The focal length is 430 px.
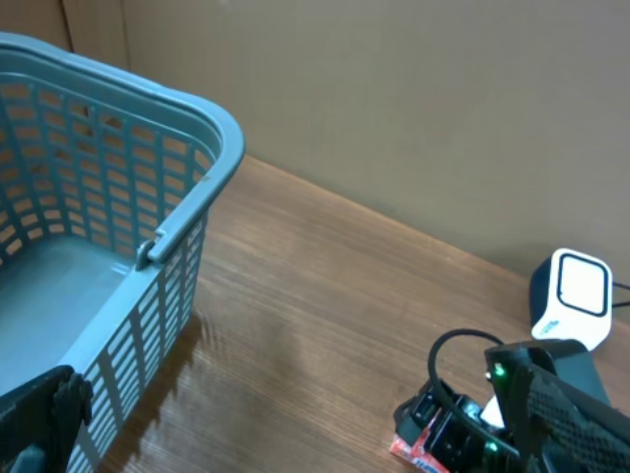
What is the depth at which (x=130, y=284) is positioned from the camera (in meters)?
0.249

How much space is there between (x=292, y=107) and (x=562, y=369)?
1.769ft

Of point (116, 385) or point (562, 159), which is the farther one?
point (562, 159)

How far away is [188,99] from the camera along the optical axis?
0.371 m

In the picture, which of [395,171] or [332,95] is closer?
[332,95]

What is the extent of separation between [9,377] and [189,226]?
311 mm

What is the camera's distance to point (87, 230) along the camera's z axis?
52.4 centimetres

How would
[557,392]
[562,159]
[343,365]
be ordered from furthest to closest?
[562,159], [343,365], [557,392]

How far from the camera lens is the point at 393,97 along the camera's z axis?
0.617 m

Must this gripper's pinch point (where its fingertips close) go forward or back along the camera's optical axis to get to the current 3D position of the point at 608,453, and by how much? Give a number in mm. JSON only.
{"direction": "back", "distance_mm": 29}

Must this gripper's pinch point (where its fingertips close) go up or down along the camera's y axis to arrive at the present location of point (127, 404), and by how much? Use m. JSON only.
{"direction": "down", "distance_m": 0.121}

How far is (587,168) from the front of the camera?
0.578m

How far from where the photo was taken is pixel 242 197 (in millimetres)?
705

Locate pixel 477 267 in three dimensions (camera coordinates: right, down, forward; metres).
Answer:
(0.263, 0.050, 0.702)

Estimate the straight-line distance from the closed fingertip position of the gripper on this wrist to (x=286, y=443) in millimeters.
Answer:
420

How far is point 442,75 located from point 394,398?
0.421 meters

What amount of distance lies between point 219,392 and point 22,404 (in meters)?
0.444

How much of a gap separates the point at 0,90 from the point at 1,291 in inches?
8.98

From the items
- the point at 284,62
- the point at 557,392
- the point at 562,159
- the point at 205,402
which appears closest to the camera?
the point at 557,392

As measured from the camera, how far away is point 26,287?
0.490 m

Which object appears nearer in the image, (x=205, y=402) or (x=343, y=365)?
(x=205, y=402)

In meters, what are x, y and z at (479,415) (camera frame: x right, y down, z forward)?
(0.154, 0.167, 0.401)

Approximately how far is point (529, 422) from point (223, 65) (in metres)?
0.706

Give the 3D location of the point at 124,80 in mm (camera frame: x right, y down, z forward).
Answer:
(-171, -140, 373)

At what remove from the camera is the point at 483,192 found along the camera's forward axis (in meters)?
0.660

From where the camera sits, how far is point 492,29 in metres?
0.513

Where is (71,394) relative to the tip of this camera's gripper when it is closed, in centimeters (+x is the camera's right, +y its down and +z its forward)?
(-4.8, 0.0, -0.6)
